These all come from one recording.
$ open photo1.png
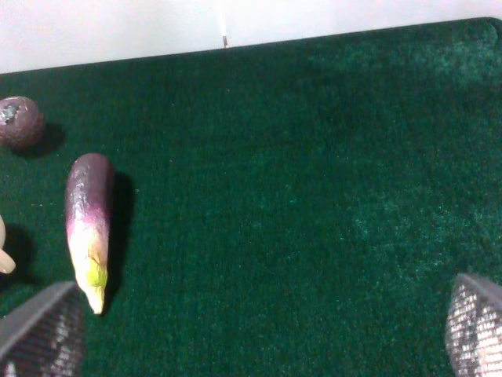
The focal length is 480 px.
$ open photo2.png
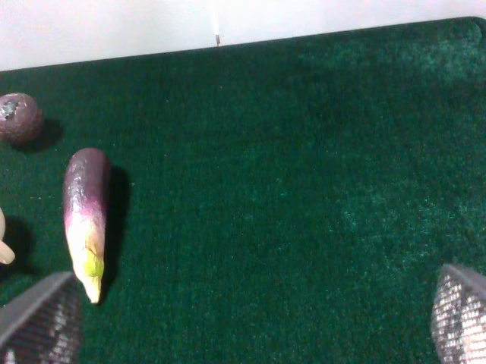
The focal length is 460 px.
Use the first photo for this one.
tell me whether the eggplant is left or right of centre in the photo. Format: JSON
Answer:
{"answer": "left"}
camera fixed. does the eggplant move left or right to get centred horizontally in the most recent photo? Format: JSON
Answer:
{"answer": "right"}
